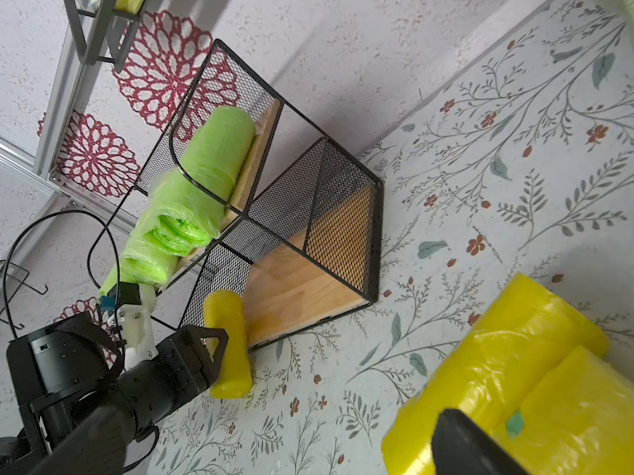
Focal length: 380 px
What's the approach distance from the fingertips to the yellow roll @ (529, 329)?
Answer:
~0.091m
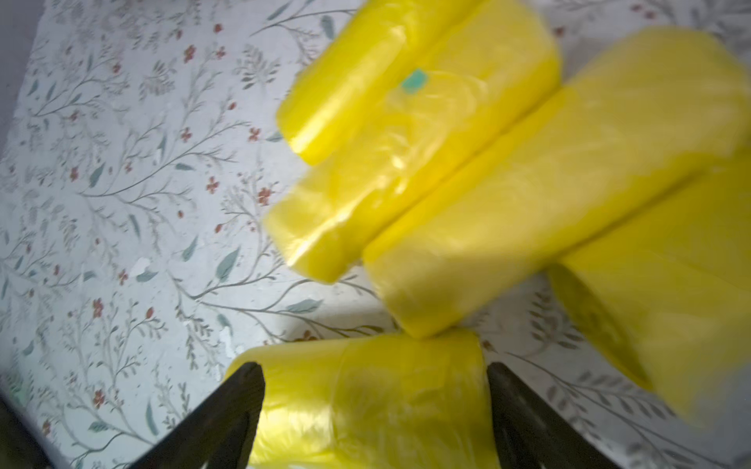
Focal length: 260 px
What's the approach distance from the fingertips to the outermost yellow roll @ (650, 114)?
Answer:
~0.027m
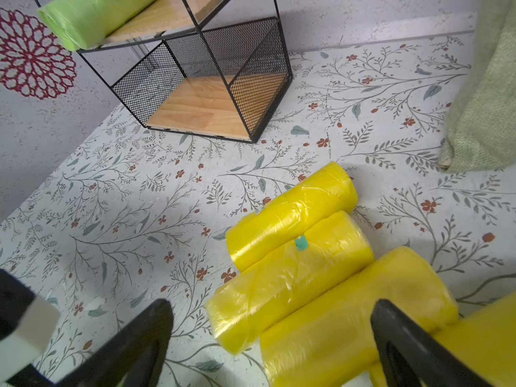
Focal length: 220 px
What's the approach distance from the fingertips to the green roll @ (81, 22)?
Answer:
~0.274m
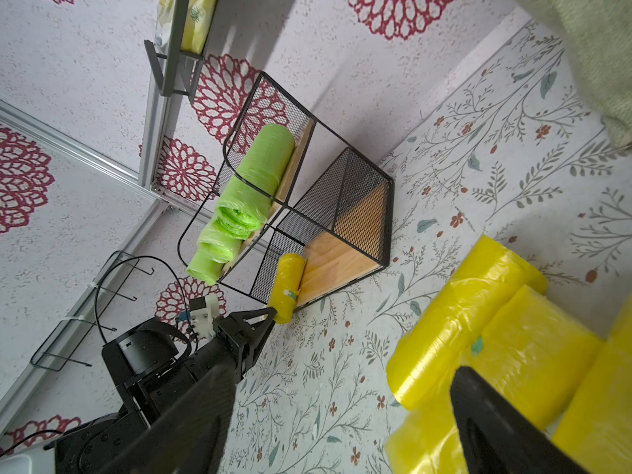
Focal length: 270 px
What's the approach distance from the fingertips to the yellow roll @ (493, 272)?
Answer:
~0.091m
